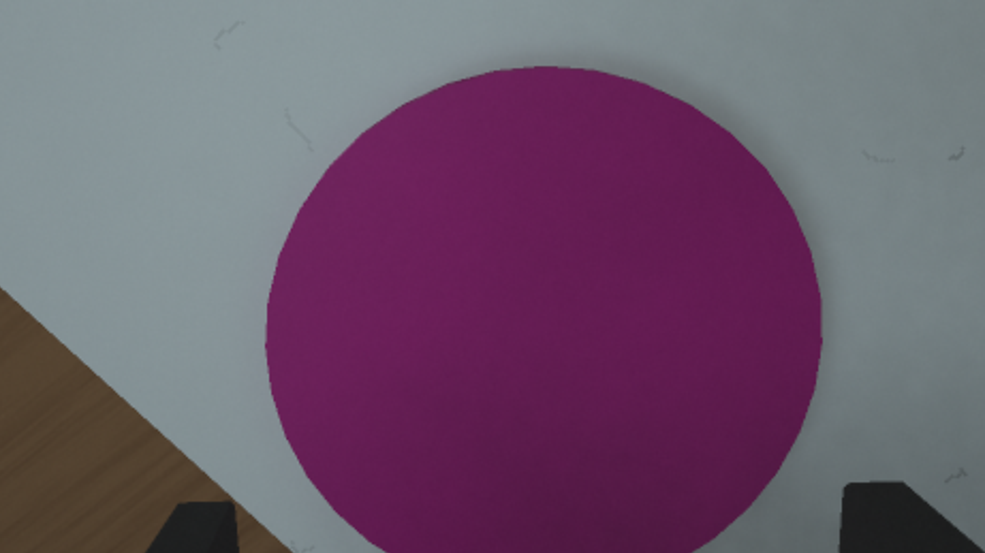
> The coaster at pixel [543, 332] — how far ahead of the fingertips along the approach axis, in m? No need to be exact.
Roughly 0.06 m ahead of the tips.
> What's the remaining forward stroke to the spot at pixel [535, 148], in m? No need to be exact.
Approx. 0.07 m.
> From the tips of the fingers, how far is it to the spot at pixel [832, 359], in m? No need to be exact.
I'd put it at 0.09 m.
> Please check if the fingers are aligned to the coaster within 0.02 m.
Yes
